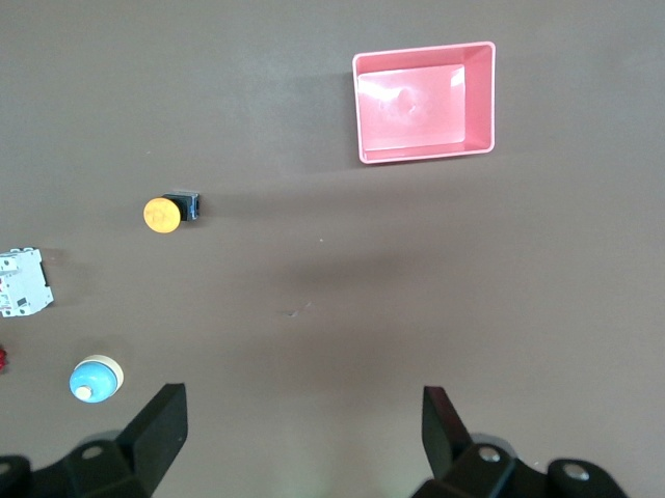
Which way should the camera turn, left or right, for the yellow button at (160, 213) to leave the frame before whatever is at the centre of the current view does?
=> right
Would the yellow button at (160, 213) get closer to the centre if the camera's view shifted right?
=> no
